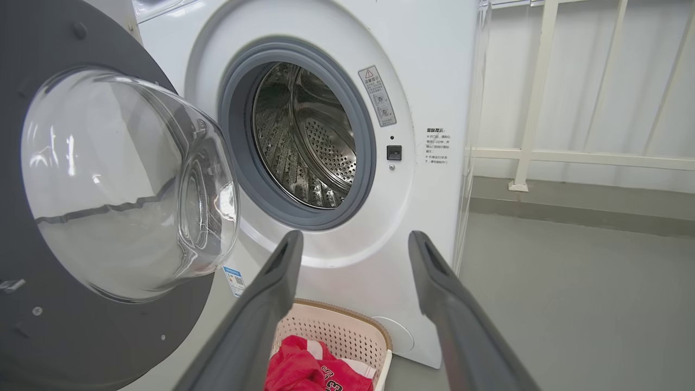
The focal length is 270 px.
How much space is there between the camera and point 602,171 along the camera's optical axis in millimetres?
1081

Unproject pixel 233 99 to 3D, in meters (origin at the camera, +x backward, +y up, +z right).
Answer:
(-0.491, 0.220, -0.210)

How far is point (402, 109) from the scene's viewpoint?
1.185 feet

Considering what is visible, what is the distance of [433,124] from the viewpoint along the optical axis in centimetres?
33.8

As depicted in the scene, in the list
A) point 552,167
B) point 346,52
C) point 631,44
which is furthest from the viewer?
point 552,167

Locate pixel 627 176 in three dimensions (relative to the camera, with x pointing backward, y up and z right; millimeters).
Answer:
(-1046, 168, 1160)

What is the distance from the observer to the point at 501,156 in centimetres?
113.1

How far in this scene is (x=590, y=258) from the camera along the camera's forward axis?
2.784ft

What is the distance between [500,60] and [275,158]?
3.202ft

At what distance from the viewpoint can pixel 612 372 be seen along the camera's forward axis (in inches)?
20.50

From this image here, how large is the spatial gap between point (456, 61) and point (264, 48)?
0.291 meters

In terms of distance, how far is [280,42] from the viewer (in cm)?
39.6

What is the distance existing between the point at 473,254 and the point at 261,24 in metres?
0.878

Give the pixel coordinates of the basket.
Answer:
(348, 332)

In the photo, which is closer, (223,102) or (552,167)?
(223,102)

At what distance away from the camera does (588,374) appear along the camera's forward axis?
0.525 metres

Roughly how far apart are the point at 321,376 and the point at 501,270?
671mm

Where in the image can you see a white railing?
(535, 98)

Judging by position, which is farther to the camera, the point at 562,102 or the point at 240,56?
the point at 562,102
